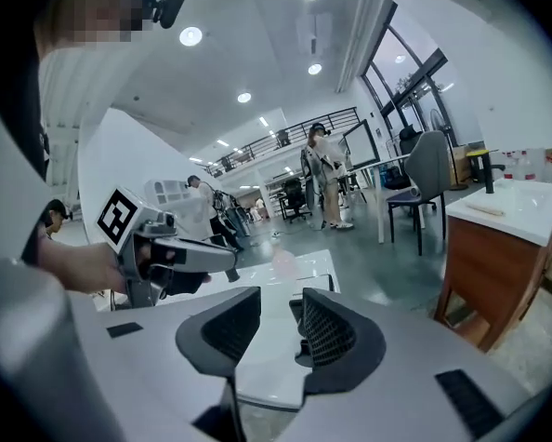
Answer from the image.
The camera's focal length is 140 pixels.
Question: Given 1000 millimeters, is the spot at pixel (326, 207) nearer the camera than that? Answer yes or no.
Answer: no

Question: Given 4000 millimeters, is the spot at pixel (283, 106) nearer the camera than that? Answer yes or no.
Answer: no

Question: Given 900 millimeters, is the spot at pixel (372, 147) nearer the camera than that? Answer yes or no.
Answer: no

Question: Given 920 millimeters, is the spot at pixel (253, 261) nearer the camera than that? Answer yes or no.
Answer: no

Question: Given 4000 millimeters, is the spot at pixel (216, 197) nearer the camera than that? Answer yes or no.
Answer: yes

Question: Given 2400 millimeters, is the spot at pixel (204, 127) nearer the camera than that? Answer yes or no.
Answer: no

